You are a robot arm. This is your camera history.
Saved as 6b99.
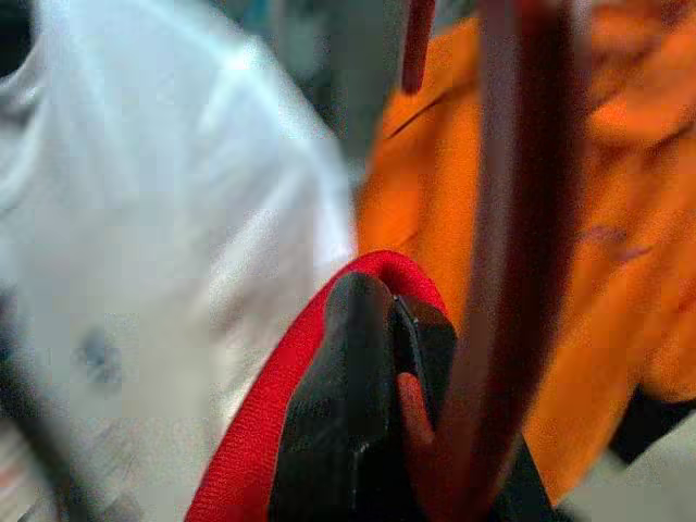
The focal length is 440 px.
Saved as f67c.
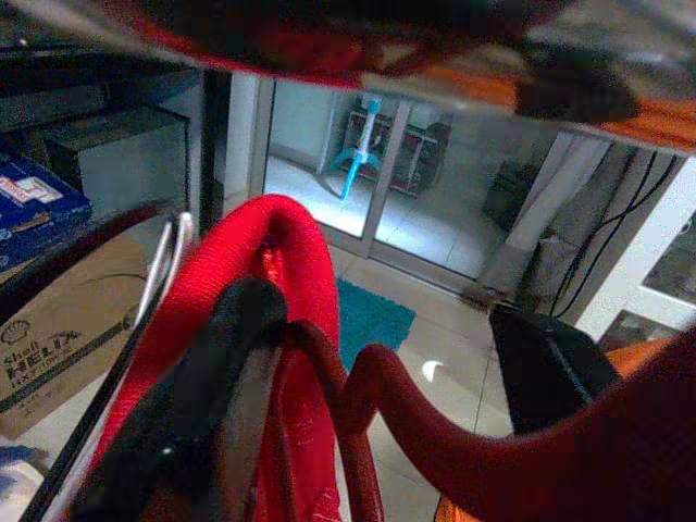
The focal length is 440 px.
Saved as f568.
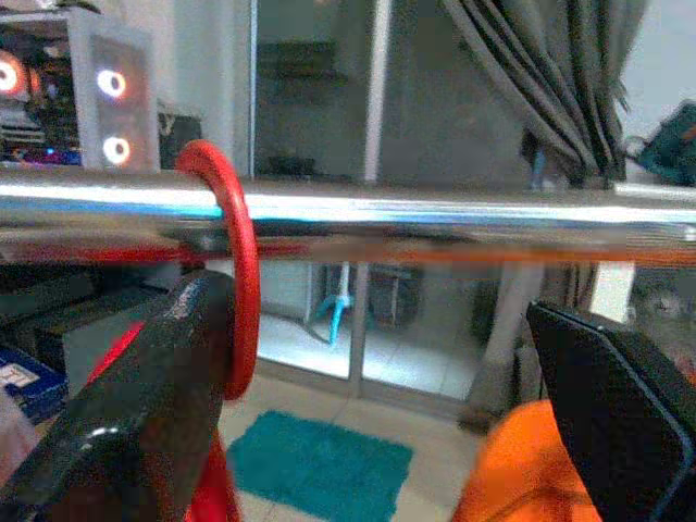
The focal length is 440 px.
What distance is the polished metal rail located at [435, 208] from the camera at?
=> approximately 0.120 meters
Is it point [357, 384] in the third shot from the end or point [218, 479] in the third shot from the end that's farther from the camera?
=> point [218, 479] in the third shot from the end
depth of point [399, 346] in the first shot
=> approximately 0.075 meters
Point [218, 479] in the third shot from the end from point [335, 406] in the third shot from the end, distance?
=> approximately 0.043 meters
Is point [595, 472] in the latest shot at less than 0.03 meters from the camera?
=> no
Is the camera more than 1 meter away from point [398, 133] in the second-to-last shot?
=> yes
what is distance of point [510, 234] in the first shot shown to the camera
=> approximately 0.055 meters
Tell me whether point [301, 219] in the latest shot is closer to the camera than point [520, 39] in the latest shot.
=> yes
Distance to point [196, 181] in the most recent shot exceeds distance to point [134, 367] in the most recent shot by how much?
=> approximately 0.039 meters
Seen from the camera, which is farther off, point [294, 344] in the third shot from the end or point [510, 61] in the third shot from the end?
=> point [294, 344] in the third shot from the end
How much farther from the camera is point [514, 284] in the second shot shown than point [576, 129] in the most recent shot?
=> 0.223 meters
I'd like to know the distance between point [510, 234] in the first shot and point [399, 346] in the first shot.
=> approximately 0.029 meters
